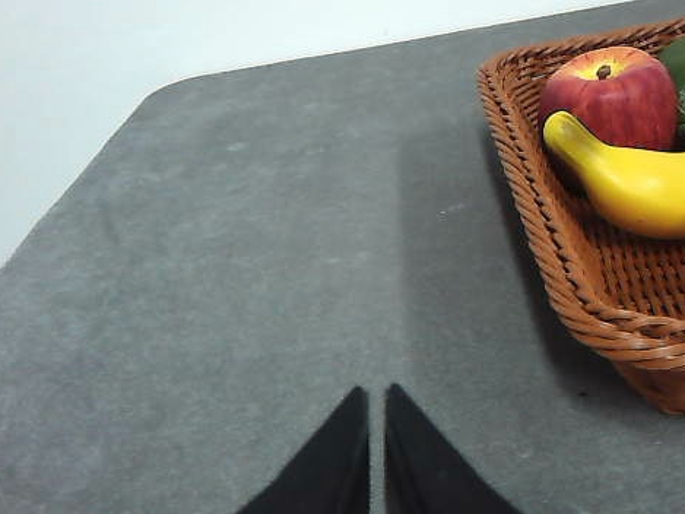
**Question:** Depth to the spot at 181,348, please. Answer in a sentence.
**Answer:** From the lens, the spot at 181,348 is about 34.1 cm away.

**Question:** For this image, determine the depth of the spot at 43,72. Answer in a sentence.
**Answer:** From where the picture was taken, the spot at 43,72 is about 74.8 cm away.

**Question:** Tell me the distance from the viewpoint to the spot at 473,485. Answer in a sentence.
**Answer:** From the lens, the spot at 473,485 is about 8.6 cm away.

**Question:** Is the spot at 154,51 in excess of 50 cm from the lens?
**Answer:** Yes

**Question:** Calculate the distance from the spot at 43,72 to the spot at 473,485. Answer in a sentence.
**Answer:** Measured point to point, the spot at 43,72 and the spot at 473,485 are 78.2 cm apart.

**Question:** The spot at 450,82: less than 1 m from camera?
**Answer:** Yes

